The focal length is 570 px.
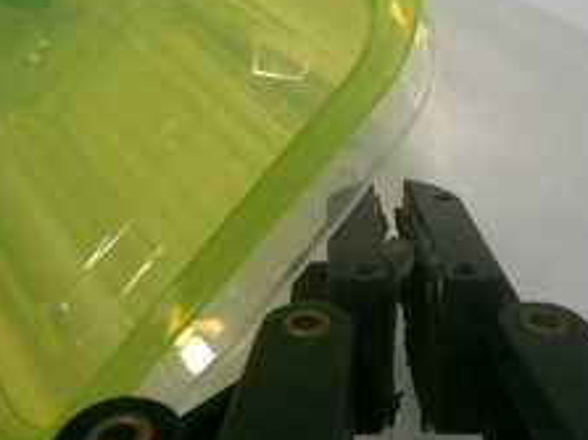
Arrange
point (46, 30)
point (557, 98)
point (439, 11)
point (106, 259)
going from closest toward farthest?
point (557, 98), point (439, 11), point (106, 259), point (46, 30)

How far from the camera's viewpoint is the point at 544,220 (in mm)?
127

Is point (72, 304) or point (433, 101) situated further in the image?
point (72, 304)

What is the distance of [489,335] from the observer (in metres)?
0.074

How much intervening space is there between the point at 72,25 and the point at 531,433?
0.209 m

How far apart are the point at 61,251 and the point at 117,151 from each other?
36 millimetres

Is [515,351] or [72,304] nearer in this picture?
[515,351]

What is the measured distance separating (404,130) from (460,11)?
0.038 meters

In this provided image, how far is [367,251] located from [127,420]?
40mm

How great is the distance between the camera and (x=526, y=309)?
0.240ft

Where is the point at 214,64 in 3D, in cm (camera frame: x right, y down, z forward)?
(-2.6, -5.2, 19.1)

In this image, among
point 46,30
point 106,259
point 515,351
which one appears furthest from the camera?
point 46,30

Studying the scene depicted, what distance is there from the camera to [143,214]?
7.03 inches

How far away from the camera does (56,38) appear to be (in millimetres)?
213

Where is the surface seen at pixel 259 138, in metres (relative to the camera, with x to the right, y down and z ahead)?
(-0.010, -0.025, 0.176)

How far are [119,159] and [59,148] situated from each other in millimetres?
24

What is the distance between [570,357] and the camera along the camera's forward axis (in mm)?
64

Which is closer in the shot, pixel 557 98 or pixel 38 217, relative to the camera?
pixel 557 98

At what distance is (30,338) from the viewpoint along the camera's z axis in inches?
6.88

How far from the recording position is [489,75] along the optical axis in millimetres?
145

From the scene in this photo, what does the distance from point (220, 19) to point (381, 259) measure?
14.0 centimetres

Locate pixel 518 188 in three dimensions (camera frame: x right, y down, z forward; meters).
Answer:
(0.054, -0.008, 0.132)

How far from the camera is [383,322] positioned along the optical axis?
7.8 cm
